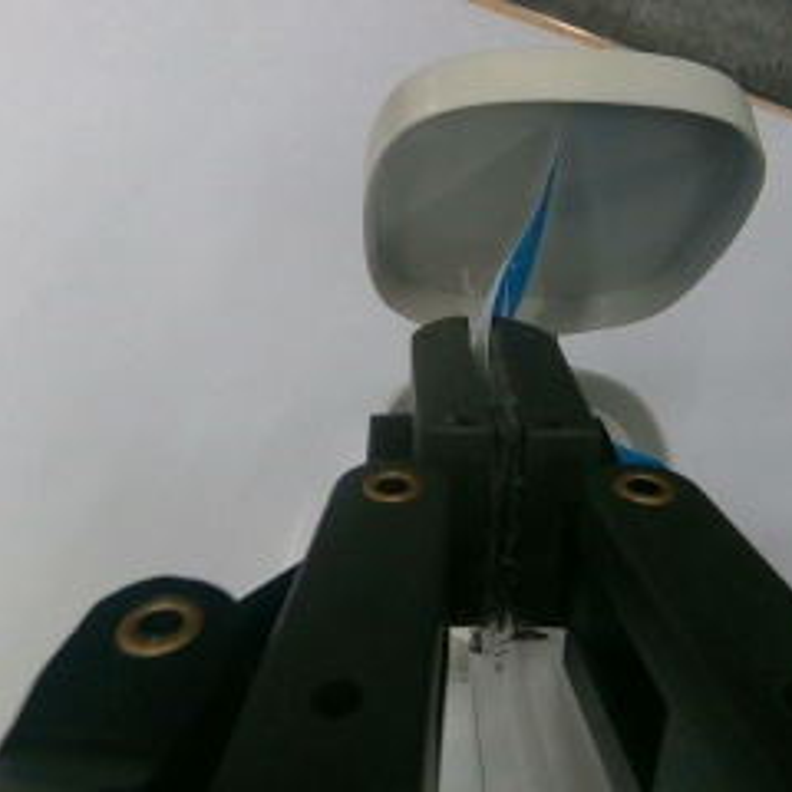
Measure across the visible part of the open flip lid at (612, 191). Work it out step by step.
Real size ≈ 7.2 cm
Edges: (364, 191), (757, 191)
Size in pixels = 757 − 364 = 393 px
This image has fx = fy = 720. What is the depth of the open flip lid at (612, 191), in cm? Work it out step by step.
Distance = focal length × real size / size in pixels = 720 × 7.2 / 393 = 13.2 cm
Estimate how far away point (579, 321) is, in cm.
17.7
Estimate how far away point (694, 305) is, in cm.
30.8
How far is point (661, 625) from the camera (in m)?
0.06
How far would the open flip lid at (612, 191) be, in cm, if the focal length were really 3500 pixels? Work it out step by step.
Distance = focal length × real size / size in pixels = 3500 × 7.2 / 393 = 64.1 cm
